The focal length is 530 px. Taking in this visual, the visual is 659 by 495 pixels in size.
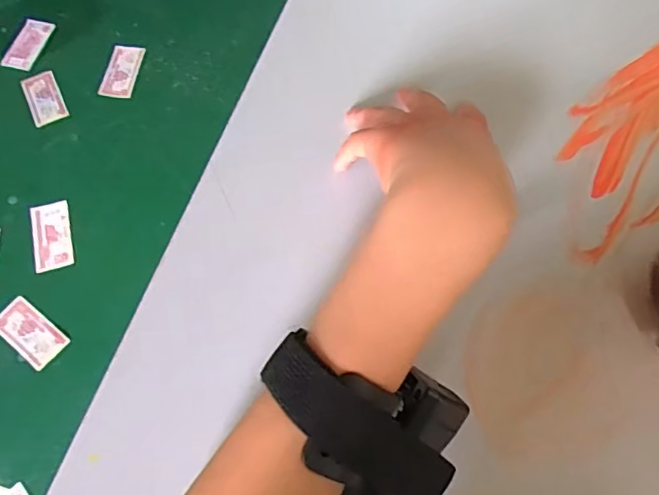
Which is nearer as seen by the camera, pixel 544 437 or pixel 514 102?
pixel 544 437

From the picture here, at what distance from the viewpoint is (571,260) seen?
30.3 centimetres

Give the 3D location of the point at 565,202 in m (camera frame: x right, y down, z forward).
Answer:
(0.140, -0.027, 0.317)

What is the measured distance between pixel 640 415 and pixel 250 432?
19.9cm

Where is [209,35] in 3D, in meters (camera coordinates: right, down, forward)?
(-0.282, -0.500, 1.243)

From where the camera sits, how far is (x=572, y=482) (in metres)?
0.26

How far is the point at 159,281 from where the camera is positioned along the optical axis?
300 mm

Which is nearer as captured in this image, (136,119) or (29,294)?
(29,294)

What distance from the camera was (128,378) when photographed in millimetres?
286

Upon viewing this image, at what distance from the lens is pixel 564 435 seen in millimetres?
268

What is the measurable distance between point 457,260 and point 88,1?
138.7cm

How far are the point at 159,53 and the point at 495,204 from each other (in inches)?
48.15

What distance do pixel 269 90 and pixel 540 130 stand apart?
0.575 ft

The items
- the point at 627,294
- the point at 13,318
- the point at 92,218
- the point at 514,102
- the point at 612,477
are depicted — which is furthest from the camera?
the point at 92,218

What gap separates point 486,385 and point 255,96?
0.22m

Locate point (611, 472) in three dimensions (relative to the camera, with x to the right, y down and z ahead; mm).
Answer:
(139, 110, 260)

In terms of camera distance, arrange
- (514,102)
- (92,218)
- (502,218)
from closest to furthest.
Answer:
(502,218), (514,102), (92,218)

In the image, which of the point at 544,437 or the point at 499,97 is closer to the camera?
the point at 544,437

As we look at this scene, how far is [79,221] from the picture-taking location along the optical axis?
110.8cm

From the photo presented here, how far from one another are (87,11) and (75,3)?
0.04 meters

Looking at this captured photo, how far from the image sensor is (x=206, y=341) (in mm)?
322

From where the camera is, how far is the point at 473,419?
27.0cm

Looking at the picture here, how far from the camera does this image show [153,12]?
1265 mm
